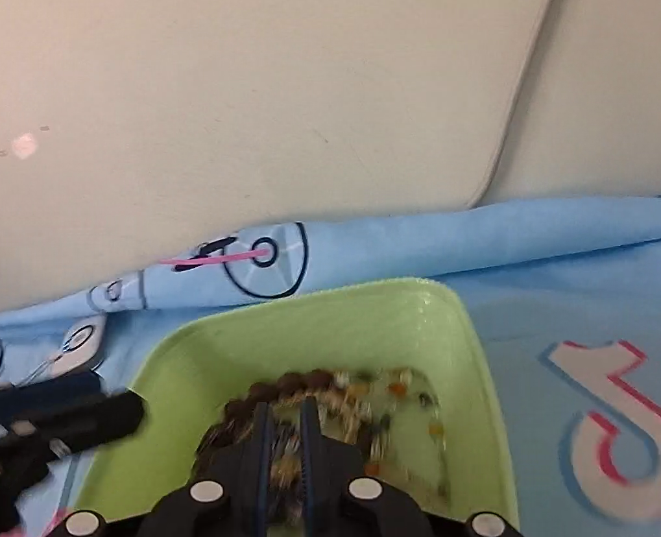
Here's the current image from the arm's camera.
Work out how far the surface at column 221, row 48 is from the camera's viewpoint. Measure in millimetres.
240 millimetres from the camera.
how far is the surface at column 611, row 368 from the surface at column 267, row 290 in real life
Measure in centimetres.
About 23.9 centimetres apart.
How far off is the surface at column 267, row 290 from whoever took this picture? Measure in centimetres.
Its depth is about 29.6 centimetres.
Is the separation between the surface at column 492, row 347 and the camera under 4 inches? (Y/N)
N
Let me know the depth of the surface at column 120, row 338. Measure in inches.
I'd say 13.0 inches.
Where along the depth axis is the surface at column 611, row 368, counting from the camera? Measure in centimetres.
The depth is 17.2 centimetres.
